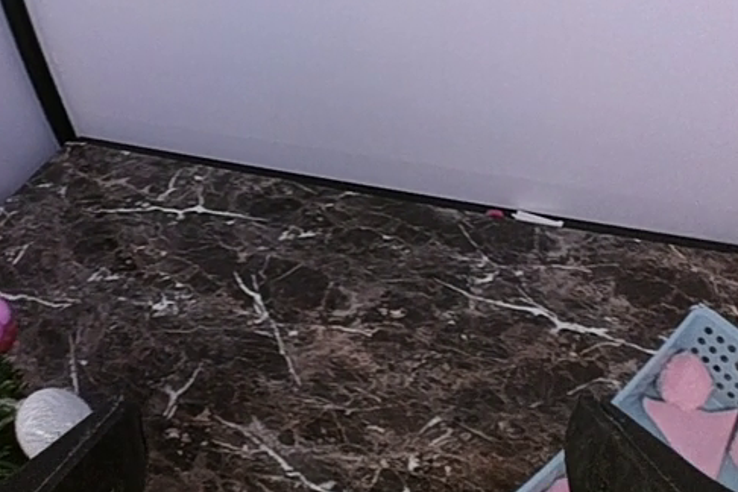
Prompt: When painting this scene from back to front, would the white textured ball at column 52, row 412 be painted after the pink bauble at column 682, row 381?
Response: Yes

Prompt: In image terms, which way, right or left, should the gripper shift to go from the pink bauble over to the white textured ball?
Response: Left

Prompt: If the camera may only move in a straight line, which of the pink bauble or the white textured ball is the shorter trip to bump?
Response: The white textured ball

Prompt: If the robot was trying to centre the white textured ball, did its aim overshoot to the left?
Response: No

